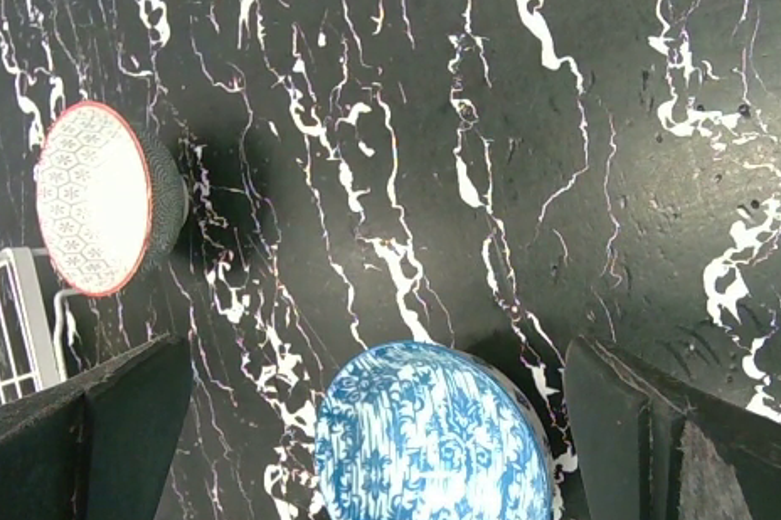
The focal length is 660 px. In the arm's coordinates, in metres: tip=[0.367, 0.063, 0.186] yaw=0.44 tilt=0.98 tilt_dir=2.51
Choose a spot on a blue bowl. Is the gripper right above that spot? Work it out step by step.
Blue bowl: at (435, 477)
Going straight down, the gripper lands at: (610, 290)
Gap right in the picture ~ -0.082 m
Gap up in the picture ~ -0.097 m
Picture right, in the arm's axes = (cos(yaw), sin(yaw)) = (cos(0.44), sin(0.44)) = (0.905, 0.426)
Picture up, in the arm's axes = (-sin(yaw), cos(yaw)) = (-0.426, 0.905)
Move = gap right * picture right + gap up * picture up = -0.082 * (0.905, 0.426) + (-0.097) * (-0.426, 0.905) = (-0.033, -0.123) m
Target = tip + move = (0.367, 0.063) + (-0.033, -0.123) = (0.334, -0.060) m
Length of the move = sqrt((-0.033)**2 + (-0.123)**2) = 0.127 m
Lined up (within 0.02 m)? 0.127 >= 0.02, so no
